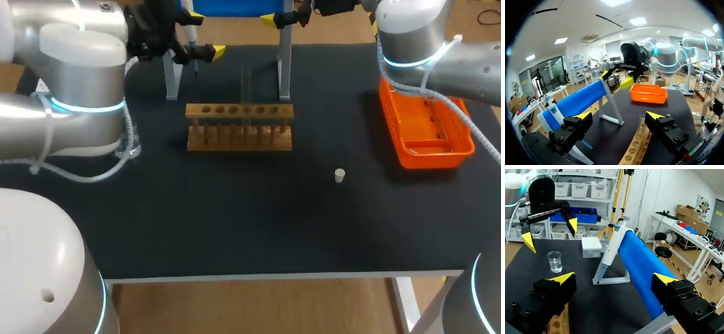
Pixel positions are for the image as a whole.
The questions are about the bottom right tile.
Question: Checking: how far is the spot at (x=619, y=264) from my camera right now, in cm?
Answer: 57.8 centimetres

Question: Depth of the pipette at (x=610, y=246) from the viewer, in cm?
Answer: 28.9 centimetres

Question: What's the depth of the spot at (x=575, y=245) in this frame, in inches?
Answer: 26.5 inches

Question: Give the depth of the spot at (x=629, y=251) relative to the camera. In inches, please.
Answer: 9.7 inches

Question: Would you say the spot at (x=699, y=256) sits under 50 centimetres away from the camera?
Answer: no

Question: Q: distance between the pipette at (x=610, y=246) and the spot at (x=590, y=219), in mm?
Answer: 1541 millimetres

